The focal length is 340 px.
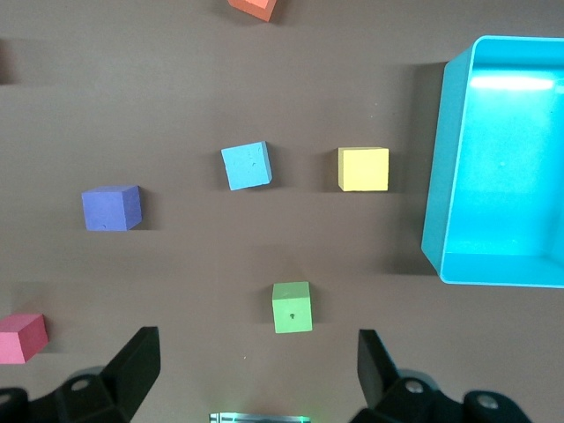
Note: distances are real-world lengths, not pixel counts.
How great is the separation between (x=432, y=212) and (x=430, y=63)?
0.223 metres

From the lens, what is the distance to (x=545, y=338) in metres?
0.606

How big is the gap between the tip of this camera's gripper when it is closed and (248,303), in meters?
0.454

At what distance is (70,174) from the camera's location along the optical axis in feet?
1.827

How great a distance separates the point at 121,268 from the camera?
0.594 meters

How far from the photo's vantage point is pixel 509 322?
1.968 feet

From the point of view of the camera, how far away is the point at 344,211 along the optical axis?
0.560m

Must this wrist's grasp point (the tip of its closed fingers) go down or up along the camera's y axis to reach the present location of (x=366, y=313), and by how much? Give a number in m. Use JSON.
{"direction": "down", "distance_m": 0.118}

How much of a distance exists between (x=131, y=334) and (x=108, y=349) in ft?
0.189

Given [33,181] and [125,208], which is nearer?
[125,208]

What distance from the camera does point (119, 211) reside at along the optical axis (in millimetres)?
505

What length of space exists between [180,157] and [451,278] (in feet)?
1.466

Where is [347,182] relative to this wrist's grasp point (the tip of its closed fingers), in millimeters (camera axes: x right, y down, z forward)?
(101, -103, 324)

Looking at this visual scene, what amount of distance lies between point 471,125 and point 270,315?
1.481ft

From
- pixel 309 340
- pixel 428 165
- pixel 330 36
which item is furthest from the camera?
pixel 309 340

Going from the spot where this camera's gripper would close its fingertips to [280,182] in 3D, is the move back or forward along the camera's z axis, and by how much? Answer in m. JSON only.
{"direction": "forward", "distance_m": 0.388}

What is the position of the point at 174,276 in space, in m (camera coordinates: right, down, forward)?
(-0.191, 0.111, 0.595)

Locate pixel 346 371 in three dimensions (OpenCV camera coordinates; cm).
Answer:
(11.6, 29.5, 63.0)

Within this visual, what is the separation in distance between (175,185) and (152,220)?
0.075 meters

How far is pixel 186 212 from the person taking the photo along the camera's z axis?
22.33 inches

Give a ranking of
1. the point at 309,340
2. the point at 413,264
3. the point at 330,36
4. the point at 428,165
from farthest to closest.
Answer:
1. the point at 309,340
2. the point at 413,264
3. the point at 428,165
4. the point at 330,36

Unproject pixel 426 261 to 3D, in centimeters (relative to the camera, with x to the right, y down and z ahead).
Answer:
(24.1, 8.2, 57.7)

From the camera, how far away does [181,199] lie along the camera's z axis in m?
0.562

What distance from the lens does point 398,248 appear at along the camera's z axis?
22.55 inches

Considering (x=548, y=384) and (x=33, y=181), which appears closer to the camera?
(x=33, y=181)

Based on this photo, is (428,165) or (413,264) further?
(413,264)

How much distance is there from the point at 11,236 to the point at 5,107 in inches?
8.56
